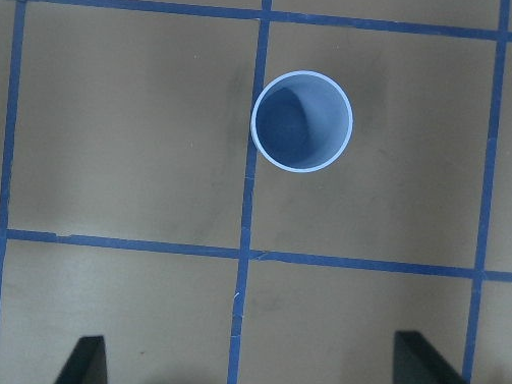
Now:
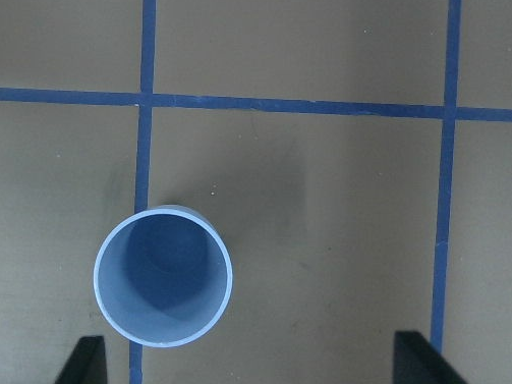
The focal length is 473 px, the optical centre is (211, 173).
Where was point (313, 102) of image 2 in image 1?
[395, 23]
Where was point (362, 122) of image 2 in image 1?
[434, 40]
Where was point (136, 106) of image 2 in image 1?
[258, 20]
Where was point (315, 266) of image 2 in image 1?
[391, 153]
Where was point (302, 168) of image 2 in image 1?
[385, 74]
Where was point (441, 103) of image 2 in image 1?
[496, 28]
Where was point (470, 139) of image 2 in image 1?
out of view
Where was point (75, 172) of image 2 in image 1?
[207, 70]
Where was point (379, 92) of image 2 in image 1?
[448, 17]
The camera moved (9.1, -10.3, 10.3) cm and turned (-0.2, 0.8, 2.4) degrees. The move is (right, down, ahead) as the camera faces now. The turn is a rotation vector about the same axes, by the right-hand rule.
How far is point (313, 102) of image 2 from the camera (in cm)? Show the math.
Same point in image 1: (395, 23)
Lens distortion: small
With the camera's turn undone = (395, 23) rotated by (0.2, -0.8, -2.4) degrees = (381, 15)
Parallax in y = 15 - 102 = -87 px
Pixels from centre = 15 - 173 = -158 px
Depth = (focal length · move down - pixels from centre · move ahead) / parallax = (473 · (-10.3) - (-158) · 10.3) / (-87) = (-4871.9 - (-1627.4)) / (-87) = -3244.5 / (-87) = 37.3 cm
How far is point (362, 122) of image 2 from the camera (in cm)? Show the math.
Same point in image 1: (434, 40)
Lens distortion: small
With the camera's turn undone = (434, 40) rotated by (0.2, -0.8, -2.4) degrees = (420, 30)
Parallax in y = 30 - 122 = -92 px
Pixels from centre = 30 - 173 = -143 px
Depth = (focal length · move down - pixels from centre · move ahead) / parallax = (473 · (-10.3) - (-143) · 10.3) / (-92) = (-4871.9 - (-1472.9)) / (-92) = -3399 / (-92) = 36.9 cm
